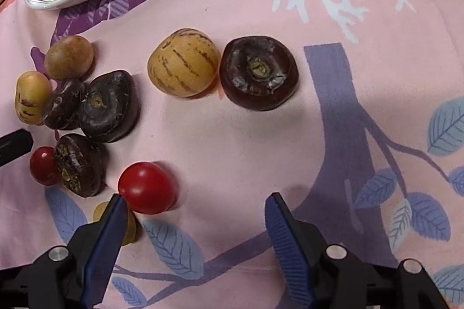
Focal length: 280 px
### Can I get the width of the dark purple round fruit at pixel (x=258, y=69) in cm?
4.2

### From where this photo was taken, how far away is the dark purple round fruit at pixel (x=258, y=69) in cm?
14.1

